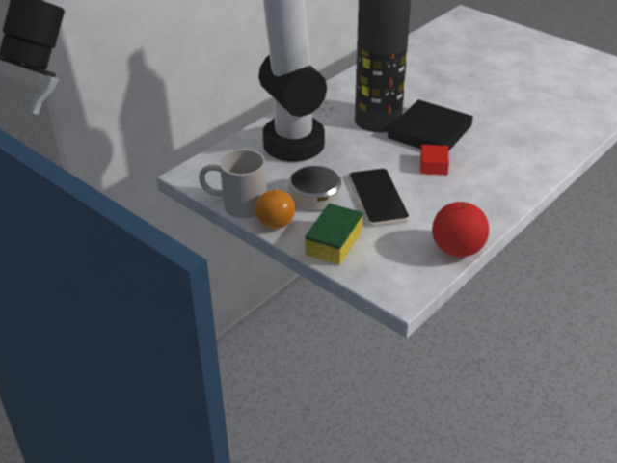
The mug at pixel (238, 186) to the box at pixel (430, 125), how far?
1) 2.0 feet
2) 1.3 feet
2)
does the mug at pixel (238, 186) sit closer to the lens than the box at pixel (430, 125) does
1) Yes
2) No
1)
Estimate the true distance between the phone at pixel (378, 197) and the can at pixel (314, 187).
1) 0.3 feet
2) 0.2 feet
1)
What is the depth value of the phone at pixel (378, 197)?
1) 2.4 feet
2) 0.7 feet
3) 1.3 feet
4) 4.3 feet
4)
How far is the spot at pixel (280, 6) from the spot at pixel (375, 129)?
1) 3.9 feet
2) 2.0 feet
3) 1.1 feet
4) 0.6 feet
3)
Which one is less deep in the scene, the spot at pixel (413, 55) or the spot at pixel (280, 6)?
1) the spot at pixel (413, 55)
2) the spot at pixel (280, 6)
2)
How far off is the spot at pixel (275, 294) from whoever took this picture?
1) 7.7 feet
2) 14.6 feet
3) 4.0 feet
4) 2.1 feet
1)
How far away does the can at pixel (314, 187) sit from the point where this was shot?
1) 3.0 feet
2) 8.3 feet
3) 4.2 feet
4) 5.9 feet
3)
